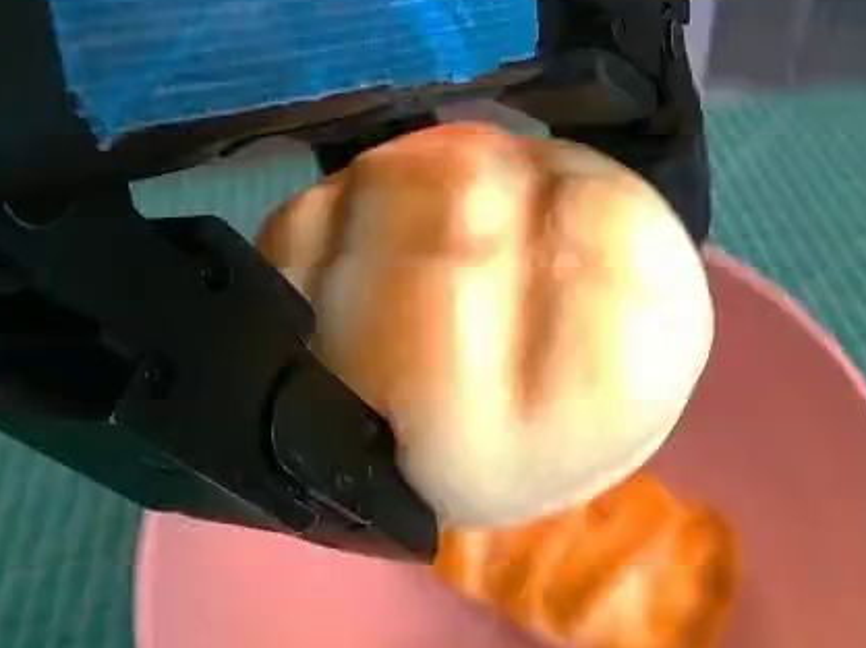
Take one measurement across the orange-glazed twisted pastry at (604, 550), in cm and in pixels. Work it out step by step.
Real size ≈ 5.4 cm
Endpoints: (550, 645), (648, 474)
Size in pixels = sqrt((648 - 550)^2 + (645 - 474)^2) = 197 px
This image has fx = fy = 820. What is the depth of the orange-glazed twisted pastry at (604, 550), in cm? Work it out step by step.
Depth = focal length * real size / size in pixels = 820 * 5.4 / 197 = 22.5 cm
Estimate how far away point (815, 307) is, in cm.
36.3
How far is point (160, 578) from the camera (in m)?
0.191
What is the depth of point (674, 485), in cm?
27.2
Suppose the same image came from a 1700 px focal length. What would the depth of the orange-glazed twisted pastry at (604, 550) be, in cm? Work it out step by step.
Depth = focal length * real size / size in pixels = 1700 * 5.4 / 197 = 46.6 cm
